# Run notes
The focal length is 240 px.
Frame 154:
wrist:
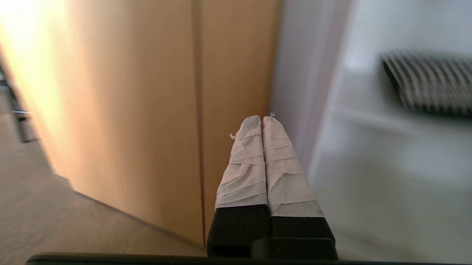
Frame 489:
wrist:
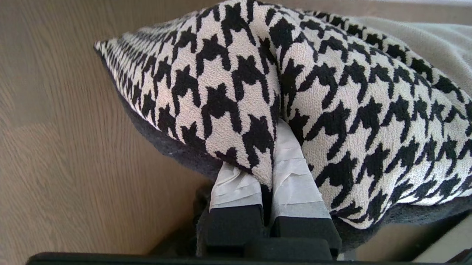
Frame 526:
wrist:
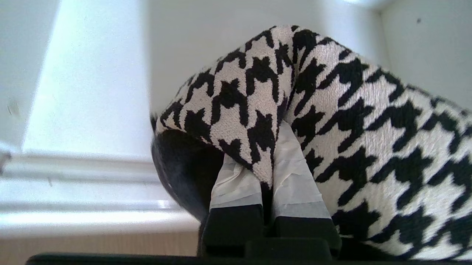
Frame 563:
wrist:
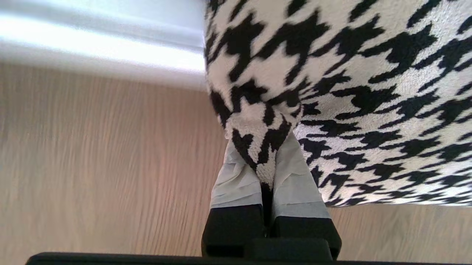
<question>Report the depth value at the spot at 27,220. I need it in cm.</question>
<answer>27.6 cm</answer>
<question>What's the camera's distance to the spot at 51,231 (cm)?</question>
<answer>28.5 cm</answer>
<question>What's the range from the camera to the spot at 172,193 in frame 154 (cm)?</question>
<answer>70.4 cm</answer>
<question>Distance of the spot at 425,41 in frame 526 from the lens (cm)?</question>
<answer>54.5 cm</answer>
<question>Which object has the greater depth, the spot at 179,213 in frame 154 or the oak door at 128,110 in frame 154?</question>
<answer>the spot at 179,213 in frame 154</answer>
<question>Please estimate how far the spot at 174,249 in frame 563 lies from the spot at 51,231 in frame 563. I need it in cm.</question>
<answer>14.9 cm</answer>
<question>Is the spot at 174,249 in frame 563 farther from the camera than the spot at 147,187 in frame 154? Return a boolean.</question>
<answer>false</answer>
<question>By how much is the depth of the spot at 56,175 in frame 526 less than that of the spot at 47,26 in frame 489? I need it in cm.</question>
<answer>5.2 cm</answer>
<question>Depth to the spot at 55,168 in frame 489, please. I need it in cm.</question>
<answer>44.7 cm</answer>
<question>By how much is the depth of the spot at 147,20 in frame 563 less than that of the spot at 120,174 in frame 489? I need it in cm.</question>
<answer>30.3 cm</answer>
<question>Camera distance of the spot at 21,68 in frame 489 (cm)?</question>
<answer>39.1 cm</answer>
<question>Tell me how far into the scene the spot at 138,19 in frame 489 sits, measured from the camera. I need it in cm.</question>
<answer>47.3 cm</answer>
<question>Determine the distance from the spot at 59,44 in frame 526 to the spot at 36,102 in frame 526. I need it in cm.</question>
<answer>9.7 cm</answer>
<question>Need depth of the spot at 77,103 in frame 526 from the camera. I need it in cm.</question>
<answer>37.6 cm</answer>
